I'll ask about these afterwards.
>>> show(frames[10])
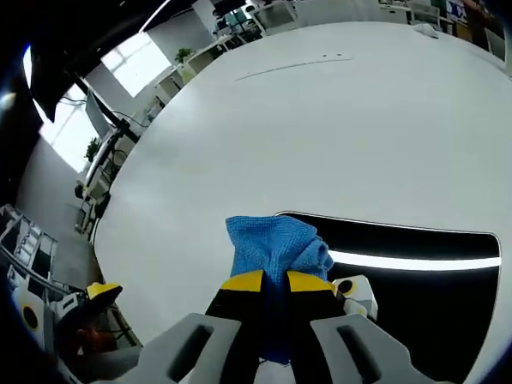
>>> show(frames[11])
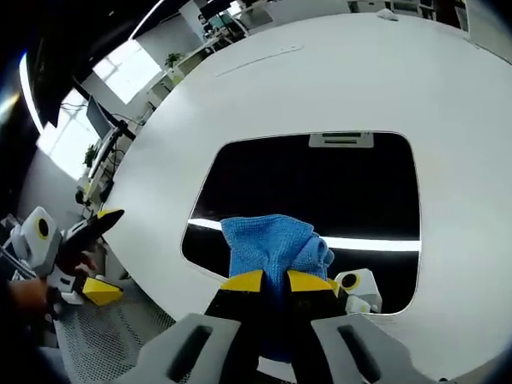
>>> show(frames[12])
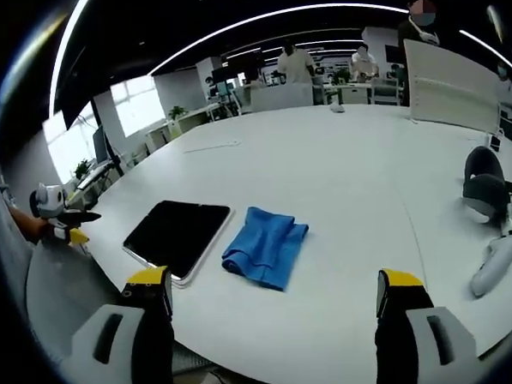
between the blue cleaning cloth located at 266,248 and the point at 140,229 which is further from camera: The point at 140,229.
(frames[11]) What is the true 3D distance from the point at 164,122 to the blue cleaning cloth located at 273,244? 22.2 in.
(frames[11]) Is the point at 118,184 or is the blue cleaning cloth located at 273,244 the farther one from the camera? The point at 118,184.
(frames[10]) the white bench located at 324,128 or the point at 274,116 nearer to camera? The white bench located at 324,128.
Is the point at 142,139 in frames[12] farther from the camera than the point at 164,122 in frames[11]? Yep.
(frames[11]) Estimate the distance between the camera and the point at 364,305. 3.4 in.
